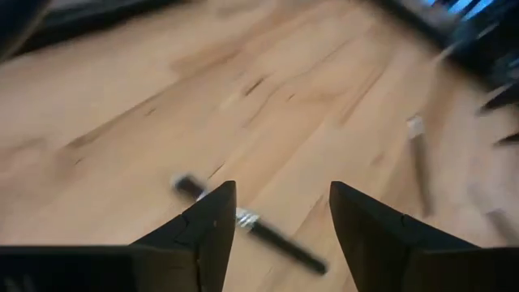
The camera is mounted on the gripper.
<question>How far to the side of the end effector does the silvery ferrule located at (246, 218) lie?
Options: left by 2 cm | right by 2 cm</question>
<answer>left by 2 cm</answer>
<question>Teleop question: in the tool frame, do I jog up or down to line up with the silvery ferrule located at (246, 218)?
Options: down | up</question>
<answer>down</answer>
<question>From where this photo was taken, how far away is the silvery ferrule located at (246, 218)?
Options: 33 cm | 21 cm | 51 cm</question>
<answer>21 cm</answer>
